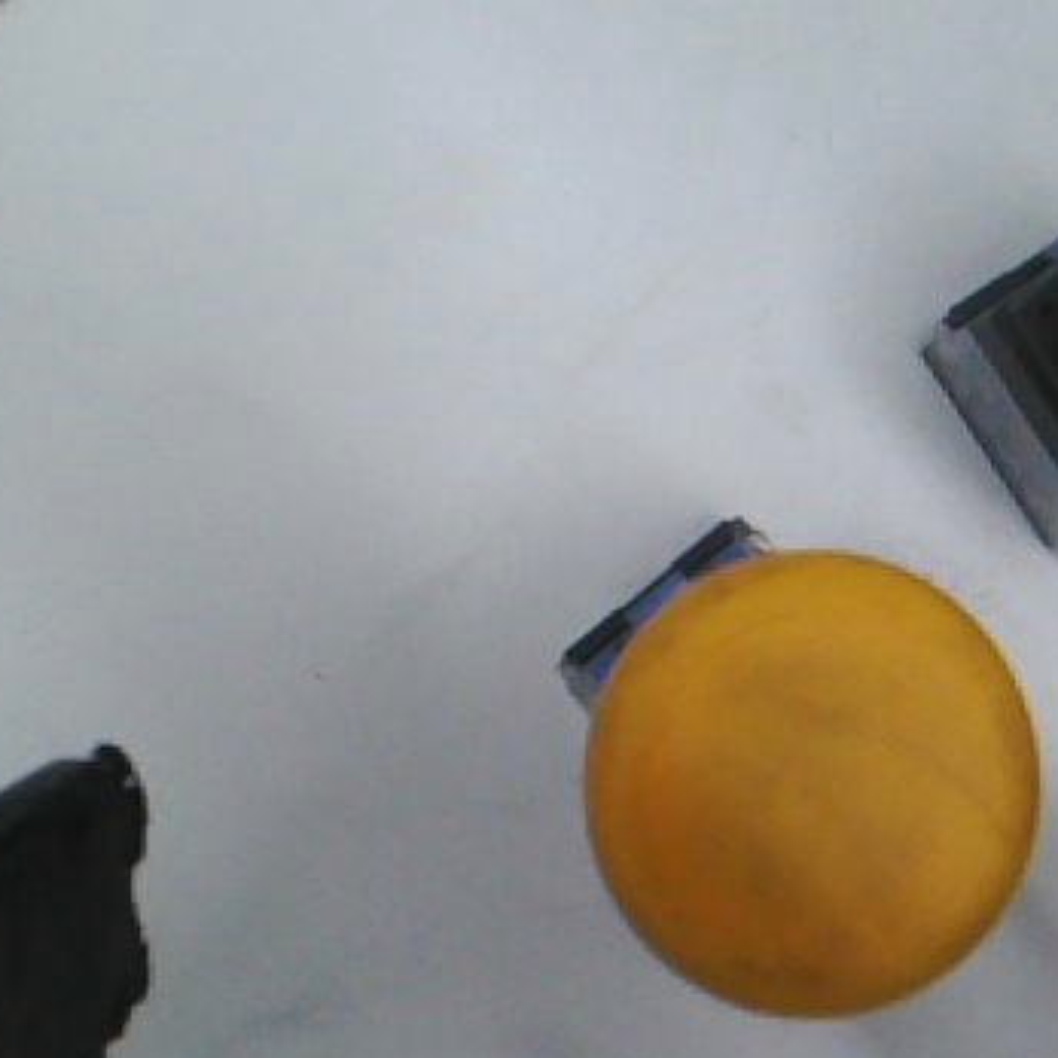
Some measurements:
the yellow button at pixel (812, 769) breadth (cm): 3.7
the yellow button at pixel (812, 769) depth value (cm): 12.3
